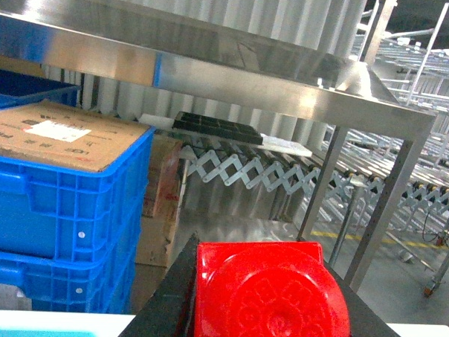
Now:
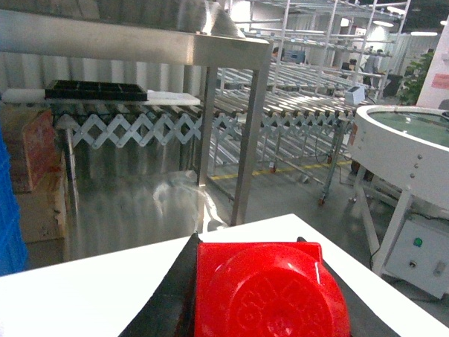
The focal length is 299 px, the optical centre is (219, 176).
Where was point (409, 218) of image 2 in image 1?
out of view
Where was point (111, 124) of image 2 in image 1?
[225, 162]
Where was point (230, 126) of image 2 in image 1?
[340, 186]
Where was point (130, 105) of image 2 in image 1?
[243, 146]
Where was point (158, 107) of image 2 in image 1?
[270, 152]
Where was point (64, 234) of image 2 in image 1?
[167, 264]
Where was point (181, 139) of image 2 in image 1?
[287, 189]
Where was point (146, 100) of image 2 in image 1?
[260, 144]
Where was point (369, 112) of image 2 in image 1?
out of view
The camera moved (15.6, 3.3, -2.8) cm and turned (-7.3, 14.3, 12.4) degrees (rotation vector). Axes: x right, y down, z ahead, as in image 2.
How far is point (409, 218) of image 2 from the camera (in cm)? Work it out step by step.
Same point in image 1: out of view, so can't triangulate
Depth by eye ≈ 139.8 cm
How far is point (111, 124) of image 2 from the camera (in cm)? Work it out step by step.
Same point in image 1: (225, 162)
Lens distortion: small
Corrected for the turn = (225, 162) rotated by (7.3, -14.3, -12.4) degrees = (142, 130)
Parallax in x = 142 - 111 = 31 px
Pixels from centre = 142 - 219 = -77 px
Depth = (focal length * move right - pixels from centre * move ahead) / parallax = (299 * 15.6 - (-77) * (-2.8)) / 31 = (4664.4 - 215.6) / 31 = 4448.8 / 31 = 143.5 cm
